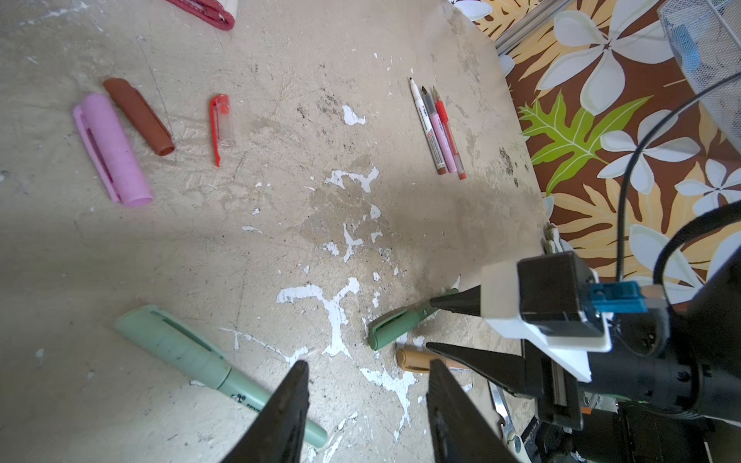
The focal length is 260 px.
**How should I move, left or right, to get my gripper in line with the brown cap seen at <127, 97>?**
Easy: left.

**right of the claw: the pale green pen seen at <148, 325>? True or false?**
False.

**Is the pink cap seen at <98, 124> rightward of where the gripper currently is? True or false?**
False.

**After going 77 millimeters forward, am I still short of the brown cap seen at <127, 97>? True or false?**
True.

**remaining fingertip advance to the pink cap seen at <98, 124>?**
82 millimeters in the pointing direction.

